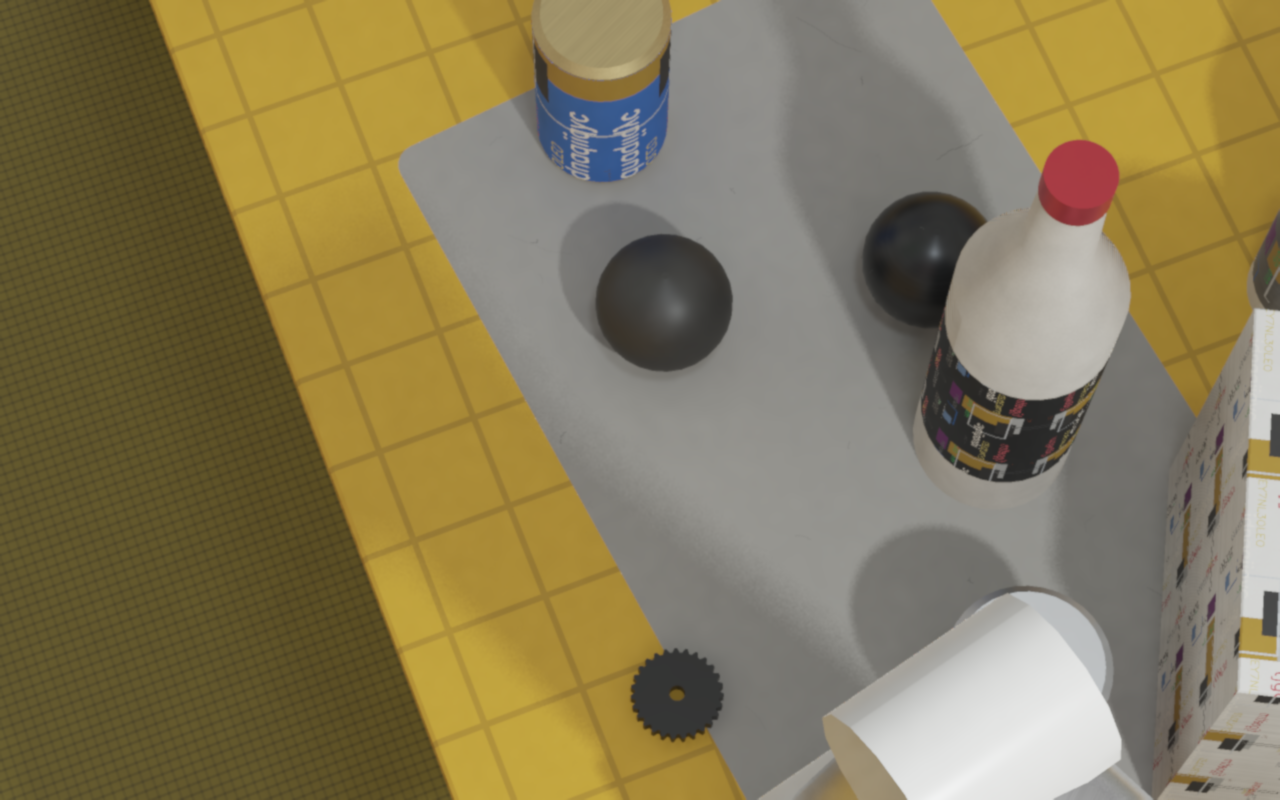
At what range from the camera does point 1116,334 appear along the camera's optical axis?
1.28 metres

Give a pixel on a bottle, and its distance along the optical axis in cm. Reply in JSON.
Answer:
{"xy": [1025, 337], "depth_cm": 126.2}

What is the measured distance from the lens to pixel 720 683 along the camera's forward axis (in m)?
1.41

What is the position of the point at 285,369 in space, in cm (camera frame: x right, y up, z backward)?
(-29.5, 2.5, -248.8)

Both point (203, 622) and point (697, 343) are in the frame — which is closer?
point (697, 343)

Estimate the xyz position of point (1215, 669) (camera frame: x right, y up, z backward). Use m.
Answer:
(0.242, -0.113, -1.260)

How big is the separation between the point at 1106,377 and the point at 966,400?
0.520 ft

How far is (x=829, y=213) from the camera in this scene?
1.50m

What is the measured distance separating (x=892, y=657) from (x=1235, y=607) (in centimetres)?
23.2

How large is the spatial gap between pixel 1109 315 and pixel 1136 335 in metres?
0.22

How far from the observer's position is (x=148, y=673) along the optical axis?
2395 mm

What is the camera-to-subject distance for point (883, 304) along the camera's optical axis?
4.754ft

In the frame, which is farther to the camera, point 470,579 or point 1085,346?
point 470,579

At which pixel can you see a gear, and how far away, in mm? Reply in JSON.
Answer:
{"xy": [670, 710], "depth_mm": 1403}

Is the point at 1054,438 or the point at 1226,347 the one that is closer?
the point at 1054,438

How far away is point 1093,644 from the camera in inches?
51.55

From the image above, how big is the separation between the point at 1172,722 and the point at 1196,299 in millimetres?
237

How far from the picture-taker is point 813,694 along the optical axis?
1.41 metres

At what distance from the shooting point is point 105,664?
2397 mm
